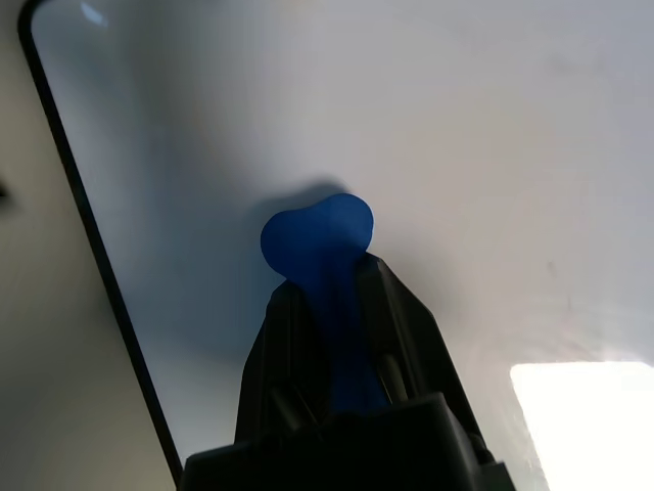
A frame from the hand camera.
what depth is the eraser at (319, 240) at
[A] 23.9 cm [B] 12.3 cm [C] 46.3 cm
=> B
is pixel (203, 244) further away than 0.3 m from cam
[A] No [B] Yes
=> A
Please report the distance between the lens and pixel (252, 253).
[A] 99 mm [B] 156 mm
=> B
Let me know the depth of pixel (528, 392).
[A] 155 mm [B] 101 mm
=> A
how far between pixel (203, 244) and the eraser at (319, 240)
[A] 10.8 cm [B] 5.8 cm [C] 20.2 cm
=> B
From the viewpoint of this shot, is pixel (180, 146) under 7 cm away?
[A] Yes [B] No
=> B
